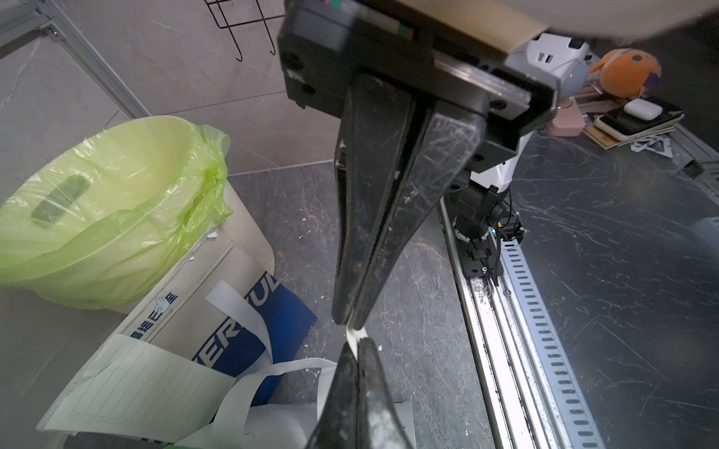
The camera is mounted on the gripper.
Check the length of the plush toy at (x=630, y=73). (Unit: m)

0.140 m

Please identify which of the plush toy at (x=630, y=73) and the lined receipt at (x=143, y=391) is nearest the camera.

The lined receipt

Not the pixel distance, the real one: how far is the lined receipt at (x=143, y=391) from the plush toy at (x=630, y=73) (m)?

1.104 m

